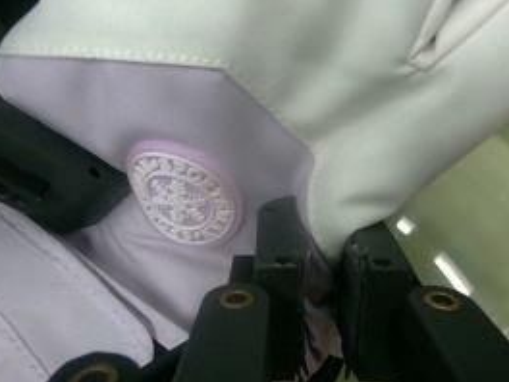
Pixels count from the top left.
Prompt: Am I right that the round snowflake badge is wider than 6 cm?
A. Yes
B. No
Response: B.

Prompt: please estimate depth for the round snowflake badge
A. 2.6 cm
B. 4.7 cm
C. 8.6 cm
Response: C.

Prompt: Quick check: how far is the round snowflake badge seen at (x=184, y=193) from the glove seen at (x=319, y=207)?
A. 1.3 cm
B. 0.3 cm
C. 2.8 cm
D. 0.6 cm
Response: C.

